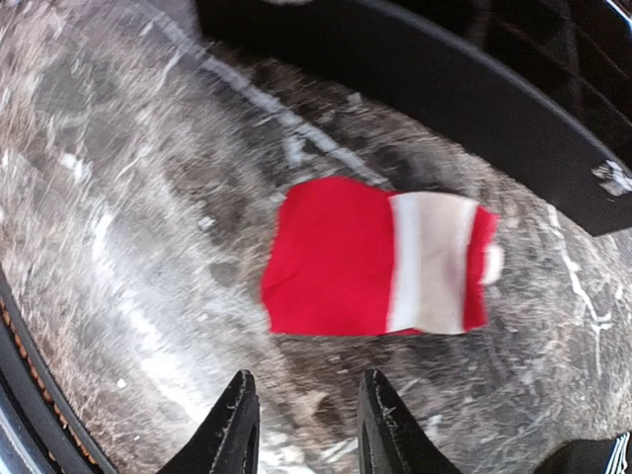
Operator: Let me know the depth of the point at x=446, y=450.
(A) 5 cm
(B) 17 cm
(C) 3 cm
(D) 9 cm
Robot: B
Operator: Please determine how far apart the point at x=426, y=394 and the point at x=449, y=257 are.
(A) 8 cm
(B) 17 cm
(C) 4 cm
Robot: A
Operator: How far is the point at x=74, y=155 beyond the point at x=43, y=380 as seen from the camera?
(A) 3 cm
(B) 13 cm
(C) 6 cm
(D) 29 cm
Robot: A
